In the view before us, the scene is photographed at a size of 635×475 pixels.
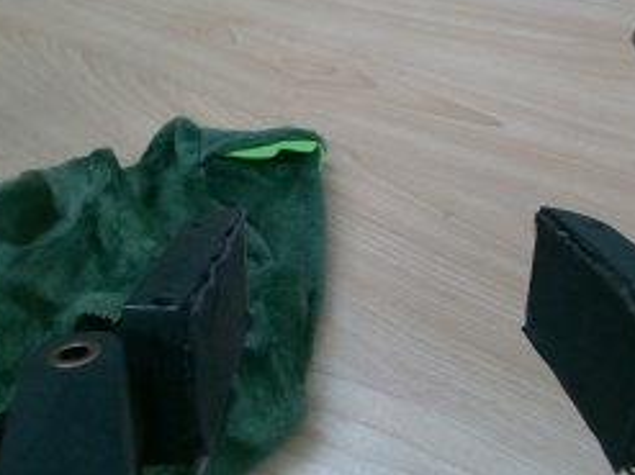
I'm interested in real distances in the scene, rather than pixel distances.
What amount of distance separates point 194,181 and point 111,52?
158mm

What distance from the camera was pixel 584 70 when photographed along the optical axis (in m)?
0.281

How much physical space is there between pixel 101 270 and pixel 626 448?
20.1cm

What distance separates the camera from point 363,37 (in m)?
0.323

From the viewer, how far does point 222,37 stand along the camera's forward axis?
0.341 m

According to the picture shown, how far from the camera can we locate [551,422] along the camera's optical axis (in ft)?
0.602

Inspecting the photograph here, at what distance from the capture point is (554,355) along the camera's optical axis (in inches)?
3.63

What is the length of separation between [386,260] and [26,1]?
1.123 ft

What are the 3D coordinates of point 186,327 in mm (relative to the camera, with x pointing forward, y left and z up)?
(71, 16, -11)

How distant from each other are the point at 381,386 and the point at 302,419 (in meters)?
0.030

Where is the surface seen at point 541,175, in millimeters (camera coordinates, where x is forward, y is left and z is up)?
(244, -100, 28)

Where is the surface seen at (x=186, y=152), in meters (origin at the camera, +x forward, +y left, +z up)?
(0.253, 0.059, 0.038)

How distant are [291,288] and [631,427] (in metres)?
0.131

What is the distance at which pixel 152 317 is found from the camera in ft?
0.232

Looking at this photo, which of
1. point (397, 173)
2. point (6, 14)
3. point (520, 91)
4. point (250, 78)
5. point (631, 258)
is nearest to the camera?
point (631, 258)

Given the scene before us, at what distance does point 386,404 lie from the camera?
195 millimetres

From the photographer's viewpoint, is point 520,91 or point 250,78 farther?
point 250,78

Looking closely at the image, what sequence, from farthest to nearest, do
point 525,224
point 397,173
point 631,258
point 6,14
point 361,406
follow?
1. point 6,14
2. point 397,173
3. point 525,224
4. point 361,406
5. point 631,258

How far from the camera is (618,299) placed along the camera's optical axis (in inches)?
2.89

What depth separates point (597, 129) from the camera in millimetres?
256

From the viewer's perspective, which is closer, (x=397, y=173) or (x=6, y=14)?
(x=397, y=173)

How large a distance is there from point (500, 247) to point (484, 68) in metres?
0.118

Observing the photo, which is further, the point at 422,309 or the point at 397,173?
the point at 397,173
